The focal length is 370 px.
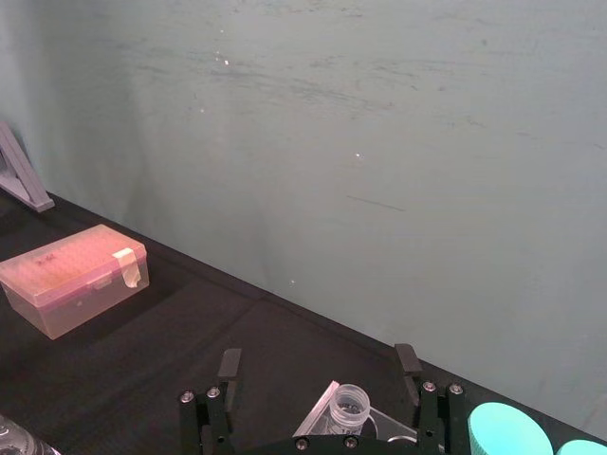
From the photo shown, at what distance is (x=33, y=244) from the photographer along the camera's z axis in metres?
0.497

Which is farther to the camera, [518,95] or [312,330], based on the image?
[518,95]

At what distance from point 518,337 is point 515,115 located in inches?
15.56

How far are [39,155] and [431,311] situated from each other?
1471mm

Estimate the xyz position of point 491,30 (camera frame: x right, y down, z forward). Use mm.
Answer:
(260, -270, 506)

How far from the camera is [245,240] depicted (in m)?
0.958

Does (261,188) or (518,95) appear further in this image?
(261,188)

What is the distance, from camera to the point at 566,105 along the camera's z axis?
495 mm

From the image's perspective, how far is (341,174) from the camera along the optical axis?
72.8 cm

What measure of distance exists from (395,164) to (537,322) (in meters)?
0.368

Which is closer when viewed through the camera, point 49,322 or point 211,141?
point 49,322

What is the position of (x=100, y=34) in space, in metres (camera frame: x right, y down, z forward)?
(-0.510, -0.490, 0.935)

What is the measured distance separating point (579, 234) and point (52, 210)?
31.48 inches

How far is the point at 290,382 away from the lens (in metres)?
0.330

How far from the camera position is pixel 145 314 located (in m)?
0.394

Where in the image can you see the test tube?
(349,402)

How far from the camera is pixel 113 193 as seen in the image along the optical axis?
1.210 metres

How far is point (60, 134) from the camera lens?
1.241m
